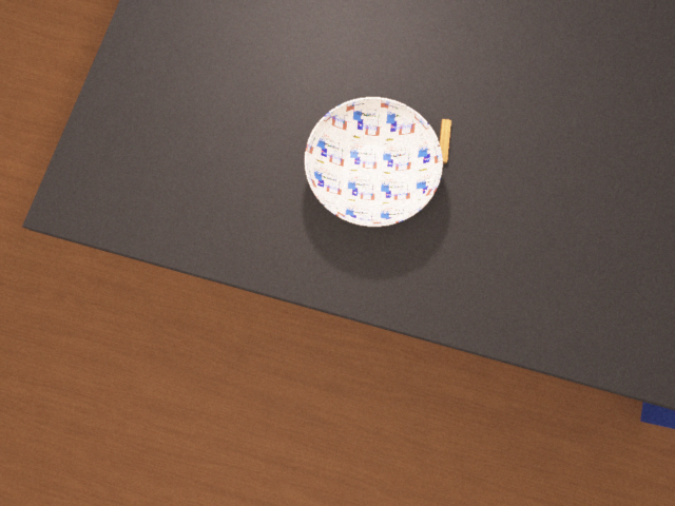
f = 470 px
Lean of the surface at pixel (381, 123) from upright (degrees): 51°
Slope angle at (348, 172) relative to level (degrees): 0°
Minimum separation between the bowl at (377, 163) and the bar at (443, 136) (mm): 38 mm
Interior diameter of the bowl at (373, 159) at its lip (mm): 218 mm
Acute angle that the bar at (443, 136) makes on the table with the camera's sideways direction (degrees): 82°
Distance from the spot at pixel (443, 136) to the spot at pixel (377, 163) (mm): 128 mm
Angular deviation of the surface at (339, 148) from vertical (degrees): 54°
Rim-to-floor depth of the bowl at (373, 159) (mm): 53 mm
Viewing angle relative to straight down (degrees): 12°
